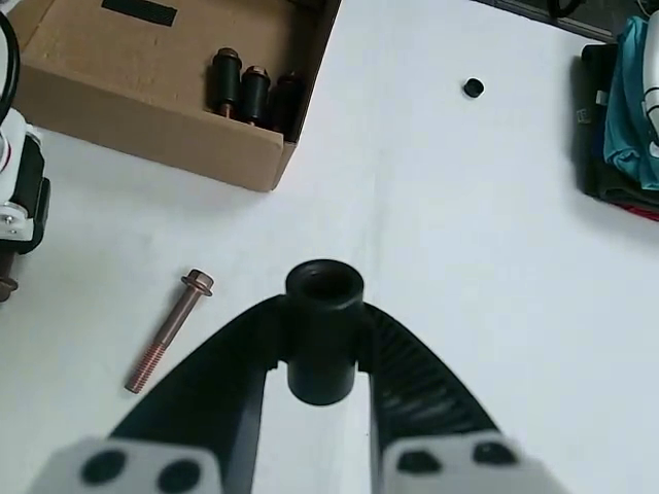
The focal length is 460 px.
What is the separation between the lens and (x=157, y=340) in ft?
0.85

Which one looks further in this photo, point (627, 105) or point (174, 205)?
point (627, 105)

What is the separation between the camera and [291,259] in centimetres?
30.4

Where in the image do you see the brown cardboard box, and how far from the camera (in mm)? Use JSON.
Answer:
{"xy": [154, 127], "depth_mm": 265}

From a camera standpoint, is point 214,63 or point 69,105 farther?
point 214,63

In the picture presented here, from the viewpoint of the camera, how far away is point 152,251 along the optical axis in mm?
283

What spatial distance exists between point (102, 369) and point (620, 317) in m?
0.36

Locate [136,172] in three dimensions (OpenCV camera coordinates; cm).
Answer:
(-12.9, -4.8, 29.8)

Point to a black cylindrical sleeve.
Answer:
(324, 303)

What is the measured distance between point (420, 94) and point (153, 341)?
276mm

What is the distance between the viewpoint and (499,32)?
17.12 inches

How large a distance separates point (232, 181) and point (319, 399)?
0.20 m

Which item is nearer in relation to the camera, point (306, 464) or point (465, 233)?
point (306, 464)

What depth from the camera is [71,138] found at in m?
0.29

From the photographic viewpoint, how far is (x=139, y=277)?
27.6cm

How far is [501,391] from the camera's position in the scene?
0.31 m

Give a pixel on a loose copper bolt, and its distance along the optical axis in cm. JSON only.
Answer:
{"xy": [169, 328], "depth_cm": 26.1}

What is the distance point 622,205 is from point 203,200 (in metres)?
0.34

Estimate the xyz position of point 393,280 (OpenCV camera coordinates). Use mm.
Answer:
(38, 23, 317)

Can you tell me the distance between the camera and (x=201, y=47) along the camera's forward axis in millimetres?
341
